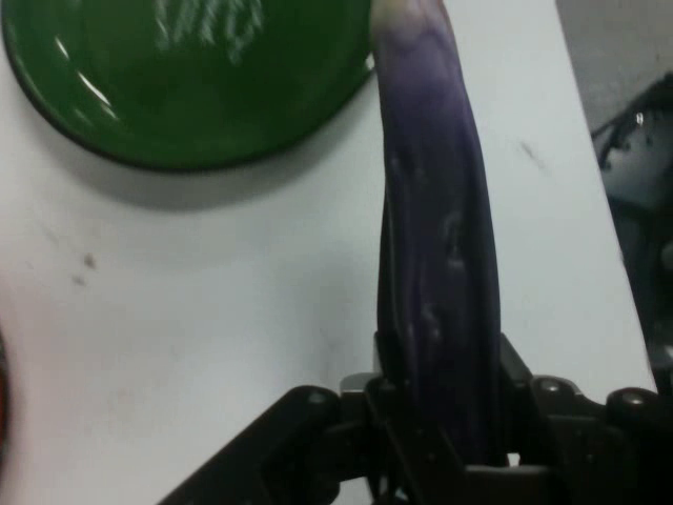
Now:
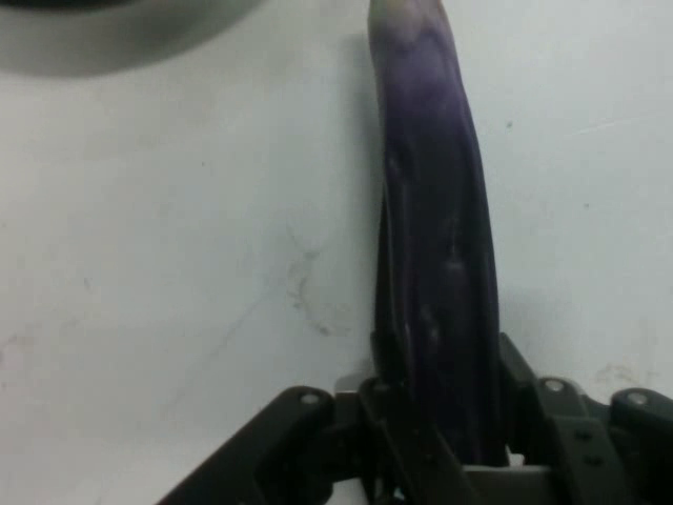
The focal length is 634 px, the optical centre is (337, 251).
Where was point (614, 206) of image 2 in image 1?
[550, 319]
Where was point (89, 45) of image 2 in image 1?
[194, 187]
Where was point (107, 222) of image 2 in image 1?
[199, 310]
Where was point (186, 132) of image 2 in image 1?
[258, 250]
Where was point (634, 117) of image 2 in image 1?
[565, 259]
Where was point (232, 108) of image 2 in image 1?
[291, 236]
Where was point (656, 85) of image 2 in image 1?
[581, 238]
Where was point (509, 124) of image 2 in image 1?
hidden
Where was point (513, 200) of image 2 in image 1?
hidden
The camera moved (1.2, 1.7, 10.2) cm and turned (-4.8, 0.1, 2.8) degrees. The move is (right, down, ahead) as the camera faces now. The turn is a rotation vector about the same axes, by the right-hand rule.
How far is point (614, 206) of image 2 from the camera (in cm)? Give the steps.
In image 1: (550, 319)
Lens distortion: small
Corrected for the turn = (550, 319) rotated by (4.8, -0.1, -2.8) degrees = (550, 255)
Shift in x = 550 - 614 = -64 px
Pixels from centre = 550 - 337 = 213 px
Depth = (focal length · move right - pixels from centre · move ahead) / shift = (634 · 1.2 - 213 · 10.2) / (-64) = (760.8 - 2172.6) / (-64) = -1411.8 / (-64) = 22.1 cm
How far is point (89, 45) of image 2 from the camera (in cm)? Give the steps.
In image 1: (194, 187)
Lens distortion: small
Corrected for the turn = (194, 187) rotated by (4.8, -0.1, -2.8) degrees = (187, 140)
Shift in x = 187 - 89 = 98 px
Pixels from centre = 187 - 337 = -150 px
Depth = (focal length · move right - pixels from centre · move ahead) / shift = (634 · 1.2 - (-150) · 10.2) / 98 = (760.8 - (-1530)) / 98 = 2290.8 / 98 = 23.4 cm
